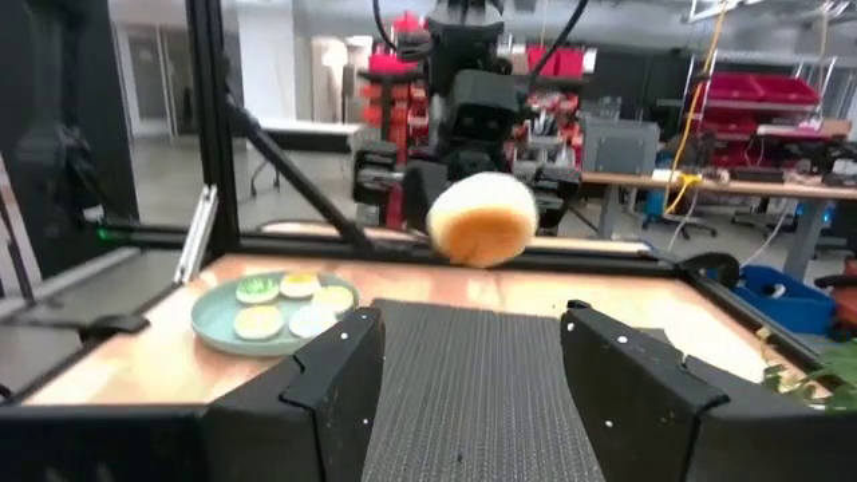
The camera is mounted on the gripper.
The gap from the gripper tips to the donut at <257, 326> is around 0.396m.
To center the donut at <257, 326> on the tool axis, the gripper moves 0.191m left and 0.183m down.
